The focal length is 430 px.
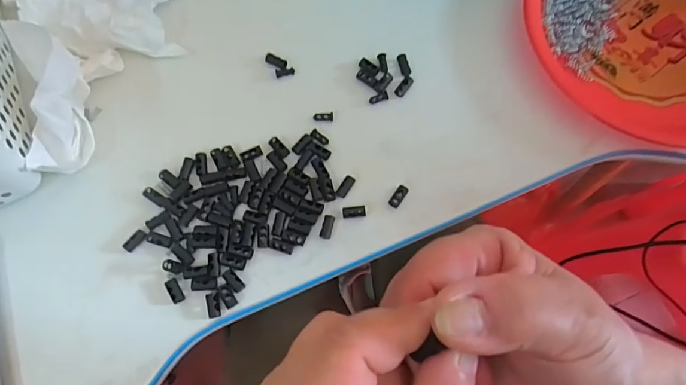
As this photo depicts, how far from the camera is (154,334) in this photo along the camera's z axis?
1.036ft

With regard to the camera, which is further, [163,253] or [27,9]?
[27,9]

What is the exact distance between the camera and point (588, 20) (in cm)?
40.3

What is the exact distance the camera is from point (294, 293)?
328 millimetres

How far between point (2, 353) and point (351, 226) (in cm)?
26.8

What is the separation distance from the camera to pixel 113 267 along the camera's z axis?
1.085 feet

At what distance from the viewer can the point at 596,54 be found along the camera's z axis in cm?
39.5

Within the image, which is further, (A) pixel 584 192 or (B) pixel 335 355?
(A) pixel 584 192

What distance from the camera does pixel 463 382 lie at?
5.46 inches

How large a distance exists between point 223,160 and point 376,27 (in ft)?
0.607

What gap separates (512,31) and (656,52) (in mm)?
143

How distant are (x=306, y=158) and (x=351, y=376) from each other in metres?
0.245

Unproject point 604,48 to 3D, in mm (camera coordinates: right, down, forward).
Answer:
(240, -132, 398)

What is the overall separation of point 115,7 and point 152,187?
18.7 centimetres

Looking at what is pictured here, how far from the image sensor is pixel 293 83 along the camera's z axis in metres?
0.381

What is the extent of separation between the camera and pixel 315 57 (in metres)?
0.389

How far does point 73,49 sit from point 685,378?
0.477 metres

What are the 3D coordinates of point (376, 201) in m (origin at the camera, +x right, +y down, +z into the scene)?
(0.026, 0.007, 0.346)

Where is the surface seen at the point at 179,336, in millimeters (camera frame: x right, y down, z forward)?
(-119, 105, 316)

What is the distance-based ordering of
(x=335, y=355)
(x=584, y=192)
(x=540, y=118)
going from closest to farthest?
1. (x=335, y=355)
2. (x=540, y=118)
3. (x=584, y=192)

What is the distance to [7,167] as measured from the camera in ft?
1.020

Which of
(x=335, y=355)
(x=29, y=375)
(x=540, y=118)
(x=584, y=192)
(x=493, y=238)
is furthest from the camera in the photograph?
(x=584, y=192)

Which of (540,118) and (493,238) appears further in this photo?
(540,118)
